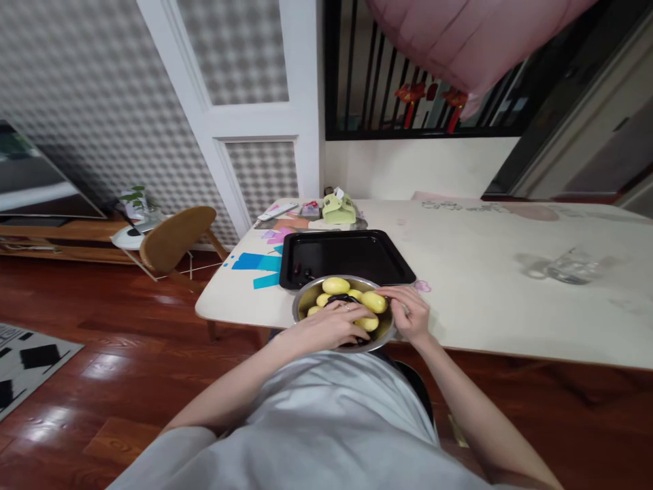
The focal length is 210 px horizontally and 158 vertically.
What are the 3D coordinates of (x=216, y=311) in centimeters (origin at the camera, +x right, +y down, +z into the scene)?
(-24.9, 19.6, 46.0)

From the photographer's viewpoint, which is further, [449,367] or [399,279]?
[399,279]

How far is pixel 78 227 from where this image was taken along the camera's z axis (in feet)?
4.713

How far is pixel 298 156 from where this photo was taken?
41.72 inches

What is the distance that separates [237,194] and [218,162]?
0.246 m

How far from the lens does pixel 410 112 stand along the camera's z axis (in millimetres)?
1125

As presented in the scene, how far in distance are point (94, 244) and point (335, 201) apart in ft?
6.544

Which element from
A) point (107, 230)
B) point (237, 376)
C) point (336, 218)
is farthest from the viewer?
point (107, 230)

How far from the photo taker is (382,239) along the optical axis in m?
0.674

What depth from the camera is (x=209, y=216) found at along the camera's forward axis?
2.840 ft

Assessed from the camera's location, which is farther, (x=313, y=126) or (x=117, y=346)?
(x=117, y=346)

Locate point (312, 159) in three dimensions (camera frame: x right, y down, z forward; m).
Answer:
(-0.074, -0.567, 1.054)

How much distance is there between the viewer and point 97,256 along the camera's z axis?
1.558 meters

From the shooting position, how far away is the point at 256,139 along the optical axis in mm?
1020

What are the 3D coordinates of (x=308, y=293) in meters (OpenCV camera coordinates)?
(-0.041, 0.141, 0.468)

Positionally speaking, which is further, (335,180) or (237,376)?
(335,180)

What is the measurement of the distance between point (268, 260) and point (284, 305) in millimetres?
204

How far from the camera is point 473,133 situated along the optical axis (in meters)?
1.194

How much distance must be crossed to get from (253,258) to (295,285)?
189 millimetres

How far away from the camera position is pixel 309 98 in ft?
2.803

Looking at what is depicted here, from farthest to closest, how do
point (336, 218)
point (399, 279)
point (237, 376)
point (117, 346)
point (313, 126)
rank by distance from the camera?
1. point (117, 346)
2. point (313, 126)
3. point (336, 218)
4. point (399, 279)
5. point (237, 376)

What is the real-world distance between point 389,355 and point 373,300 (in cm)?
24.1

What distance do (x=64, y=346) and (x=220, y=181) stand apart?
1.477 metres
